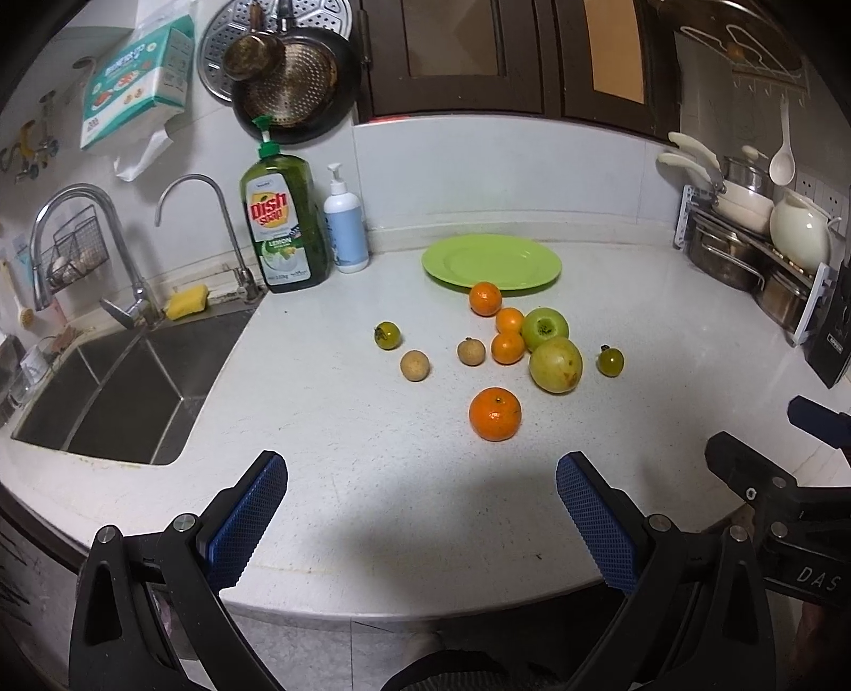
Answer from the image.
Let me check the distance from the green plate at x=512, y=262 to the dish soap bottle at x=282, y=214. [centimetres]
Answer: approx. 36.9 centimetres
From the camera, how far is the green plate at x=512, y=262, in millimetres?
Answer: approx. 504 millimetres
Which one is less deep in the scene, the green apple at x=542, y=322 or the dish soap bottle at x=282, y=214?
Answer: the green apple
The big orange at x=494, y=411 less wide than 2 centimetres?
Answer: no
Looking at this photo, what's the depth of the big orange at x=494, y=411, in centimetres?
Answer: approx. 24.0 centimetres
